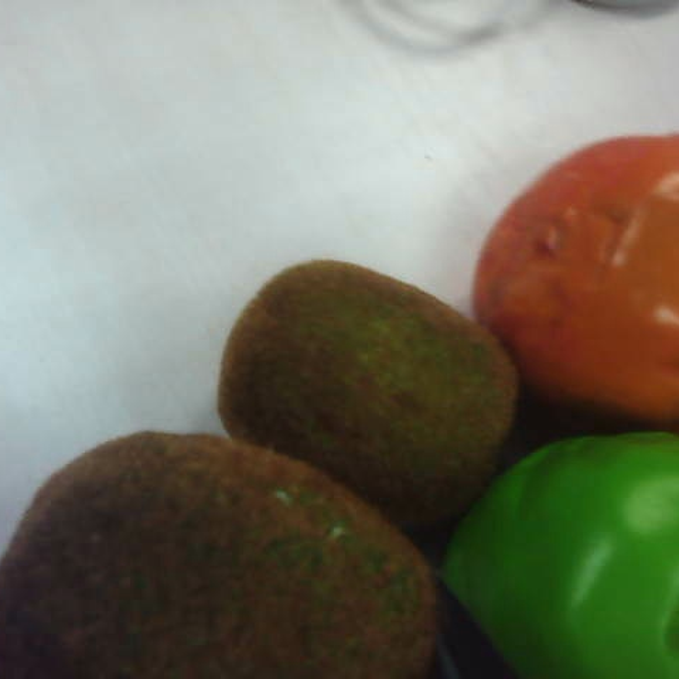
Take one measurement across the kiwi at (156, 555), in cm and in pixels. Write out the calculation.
Real size ≈ 5.8 cm
Opposite edges: (4, 555), (420, 555)
Size in the image = 420 − 4 = 416 px
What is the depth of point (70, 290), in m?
0.187
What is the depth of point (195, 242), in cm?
19.7
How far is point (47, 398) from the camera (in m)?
0.175
